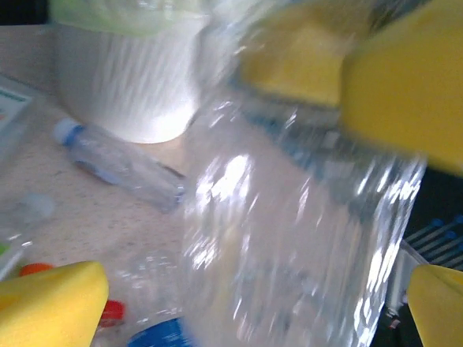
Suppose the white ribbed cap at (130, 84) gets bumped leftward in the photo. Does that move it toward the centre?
no
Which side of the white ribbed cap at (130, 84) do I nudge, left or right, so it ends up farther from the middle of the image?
right
